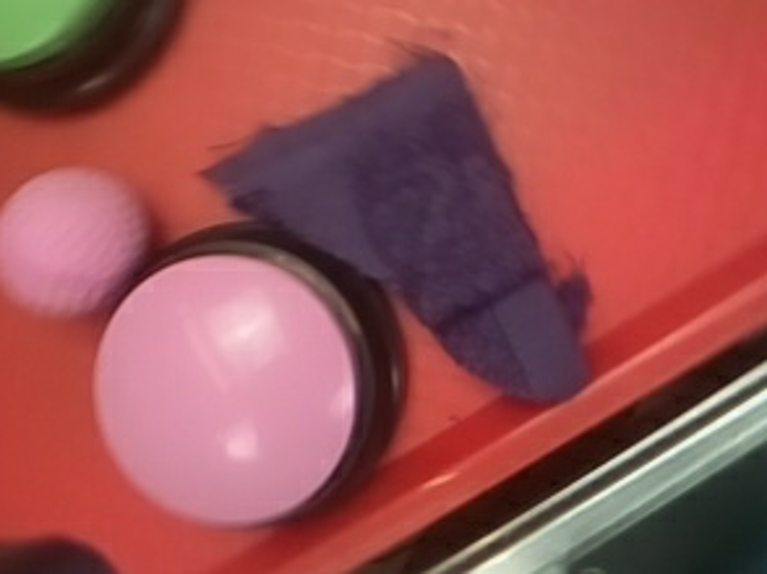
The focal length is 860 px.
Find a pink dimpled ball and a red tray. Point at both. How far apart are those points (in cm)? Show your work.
Pink dimpled ball: at (71, 233), depth ≈ 23.5 cm
Red tray: at (679, 24), depth ≈ 24.2 cm
Difference across the image ≈ 18.0 cm
Depth difference = 24.2 - 23.5 = 0.7 cm
Total distance = sqrt(difference across the image^2 + depth difference^2) = sqrt(18.0^2 + 0.7^2) = 18.0 cm
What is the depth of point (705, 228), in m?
0.24
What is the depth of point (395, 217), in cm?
23.5
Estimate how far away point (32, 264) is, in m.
0.23
